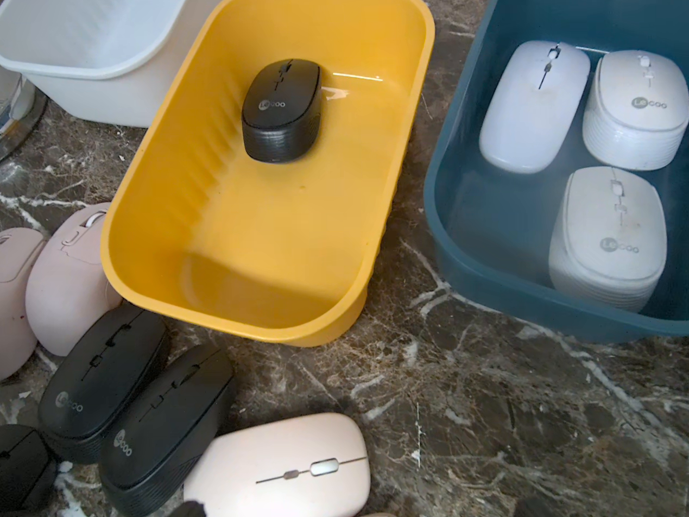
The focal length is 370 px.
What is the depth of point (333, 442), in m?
0.207
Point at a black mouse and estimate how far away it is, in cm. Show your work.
Location: (283, 99)
Edge pixels: (242, 111), (320, 111)
Span in the image = 320 - 242 = 78 px
Real span ≈ 5.8 cm
Distance = focal length * real span / span in the image = 370 * 5.8 / 78 = 27.5 cm
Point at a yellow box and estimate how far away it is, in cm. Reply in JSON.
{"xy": [239, 244], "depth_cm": 27.5}
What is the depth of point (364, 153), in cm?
28.4
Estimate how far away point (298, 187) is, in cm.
28.2
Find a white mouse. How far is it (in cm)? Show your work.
Location: (536, 99)
Edge pixels: (506, 170), (560, 42)
Span in the image = sqrt((560 - 506)^2 + (170 - 42)^2) = 139 px
Real span ≈ 10.2 cm
Distance = focal length * real span / span in the image = 370 * 10.2 / 139 = 27.2 cm
